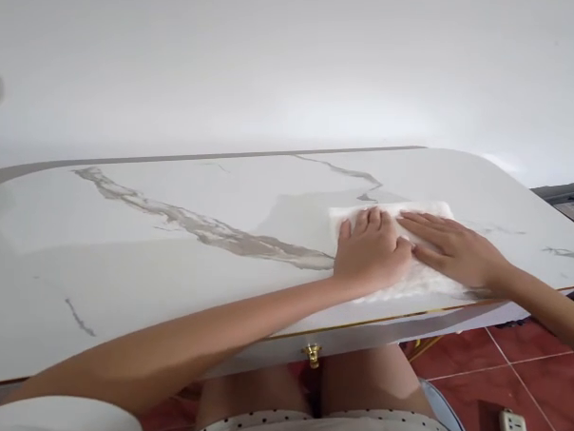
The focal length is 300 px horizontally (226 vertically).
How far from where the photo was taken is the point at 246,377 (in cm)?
48.4

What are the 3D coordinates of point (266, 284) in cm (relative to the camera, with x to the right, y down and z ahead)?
(-2.0, 10.0, 33.9)

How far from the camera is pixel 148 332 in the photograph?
23.4 centimetres

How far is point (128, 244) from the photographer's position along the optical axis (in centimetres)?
40.6

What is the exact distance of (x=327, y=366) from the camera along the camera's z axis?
56.2 centimetres

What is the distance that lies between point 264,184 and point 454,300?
35.2cm

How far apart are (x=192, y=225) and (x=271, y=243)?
117mm

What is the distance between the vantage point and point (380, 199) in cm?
46.0

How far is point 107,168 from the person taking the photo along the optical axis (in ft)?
1.88

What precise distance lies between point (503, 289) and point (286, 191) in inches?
13.26

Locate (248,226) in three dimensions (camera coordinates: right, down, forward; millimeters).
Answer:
(-48, 20, 424)

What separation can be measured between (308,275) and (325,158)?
326 millimetres

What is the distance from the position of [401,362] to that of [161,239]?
48.0 centimetres

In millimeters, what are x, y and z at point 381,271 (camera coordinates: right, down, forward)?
(92, 71, 283)

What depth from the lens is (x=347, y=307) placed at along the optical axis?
30.5cm

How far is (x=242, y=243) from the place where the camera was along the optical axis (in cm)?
39.3

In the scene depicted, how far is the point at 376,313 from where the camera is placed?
30.7 cm

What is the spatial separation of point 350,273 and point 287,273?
0.288ft
